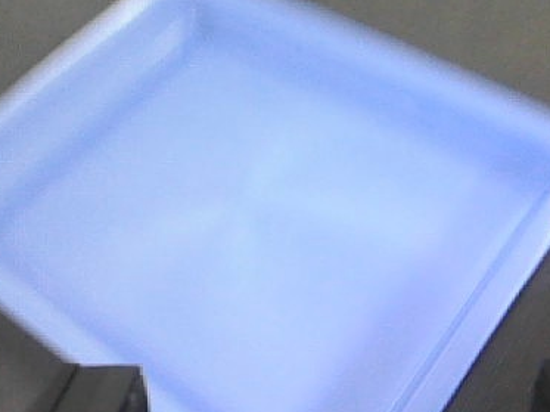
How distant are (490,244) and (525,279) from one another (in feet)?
0.116

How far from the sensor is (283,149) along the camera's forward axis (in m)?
0.458

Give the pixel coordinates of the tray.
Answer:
(245, 219)

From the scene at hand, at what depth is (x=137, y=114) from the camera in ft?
1.645

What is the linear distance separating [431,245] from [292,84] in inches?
6.12

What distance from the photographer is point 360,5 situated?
52.3 centimetres

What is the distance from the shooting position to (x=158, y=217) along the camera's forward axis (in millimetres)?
447

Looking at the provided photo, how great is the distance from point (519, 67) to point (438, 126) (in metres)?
0.073

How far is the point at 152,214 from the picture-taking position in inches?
17.71

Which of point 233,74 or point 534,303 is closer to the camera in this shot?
point 534,303

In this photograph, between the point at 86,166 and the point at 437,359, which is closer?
the point at 437,359

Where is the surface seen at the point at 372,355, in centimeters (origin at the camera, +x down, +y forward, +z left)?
(7.6, 37.0, -5.0)

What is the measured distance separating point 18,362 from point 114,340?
0.174 ft

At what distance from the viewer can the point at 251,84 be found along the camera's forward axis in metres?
0.496

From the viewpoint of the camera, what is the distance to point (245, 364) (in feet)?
1.250

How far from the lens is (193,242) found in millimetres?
431

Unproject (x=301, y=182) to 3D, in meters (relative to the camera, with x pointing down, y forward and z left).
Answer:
(-0.014, 0.441, -0.016)
